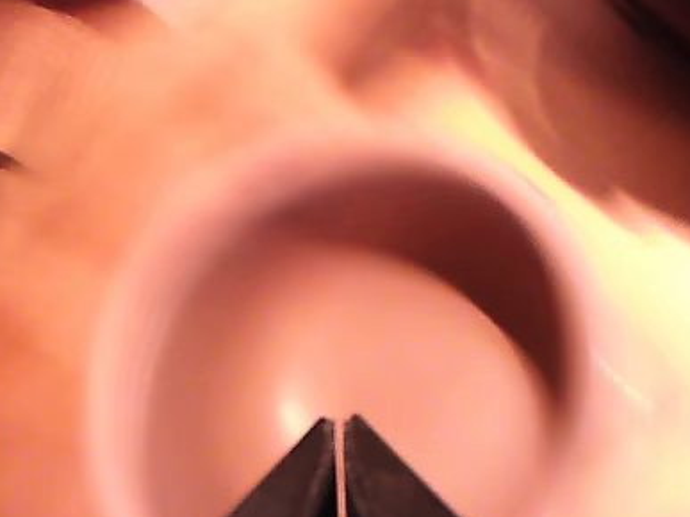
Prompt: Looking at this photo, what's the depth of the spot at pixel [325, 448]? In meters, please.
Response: About 0.12 m.

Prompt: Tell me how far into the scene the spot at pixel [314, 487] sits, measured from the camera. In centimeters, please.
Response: About 11 cm.

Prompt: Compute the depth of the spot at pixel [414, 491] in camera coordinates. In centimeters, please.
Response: About 10 cm.

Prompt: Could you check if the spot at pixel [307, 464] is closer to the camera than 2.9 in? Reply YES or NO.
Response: NO.

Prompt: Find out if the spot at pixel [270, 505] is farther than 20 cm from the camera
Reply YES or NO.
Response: NO.

